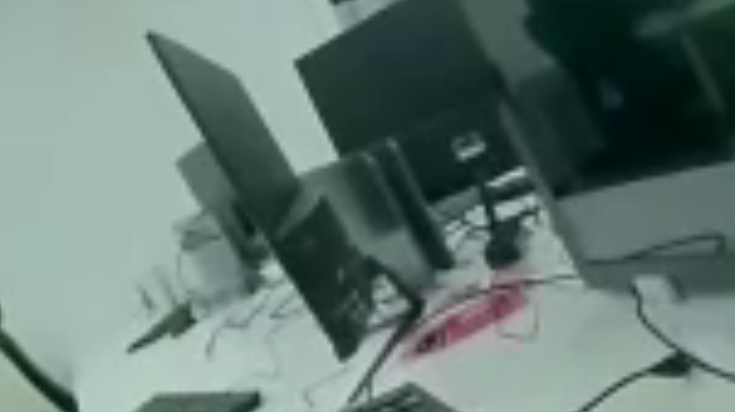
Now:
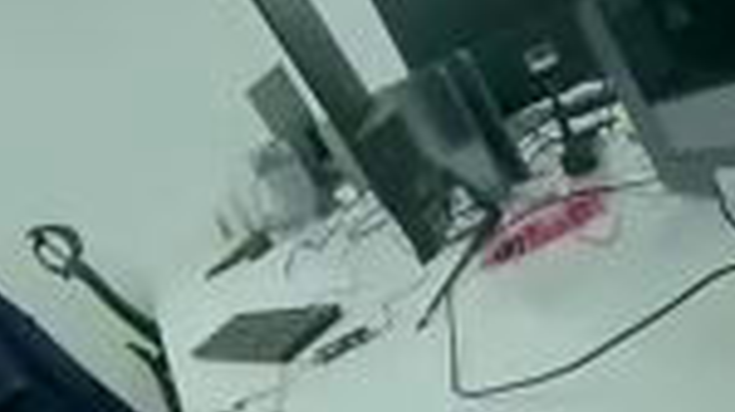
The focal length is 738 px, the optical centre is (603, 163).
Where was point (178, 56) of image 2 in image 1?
[103, 128]
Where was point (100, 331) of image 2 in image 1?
[17, 404]
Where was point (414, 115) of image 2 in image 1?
[340, 201]
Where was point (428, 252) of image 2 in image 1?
[347, 344]
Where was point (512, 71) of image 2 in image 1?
[439, 159]
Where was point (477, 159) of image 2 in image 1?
[402, 247]
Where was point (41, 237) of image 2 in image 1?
out of view
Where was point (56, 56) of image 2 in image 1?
out of view
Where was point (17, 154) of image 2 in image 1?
out of view
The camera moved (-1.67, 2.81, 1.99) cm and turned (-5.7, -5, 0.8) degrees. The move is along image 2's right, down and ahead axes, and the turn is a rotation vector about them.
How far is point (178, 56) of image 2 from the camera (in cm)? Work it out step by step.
Same point in image 1: (103, 128)
Lens distortion: too large to triangulate
Depth by eye: about 295.4 cm
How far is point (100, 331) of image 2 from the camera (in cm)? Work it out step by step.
Same point in image 1: (17, 404)
Lens distortion: too large to triangulate
Depth by eye: about 273.1 cm
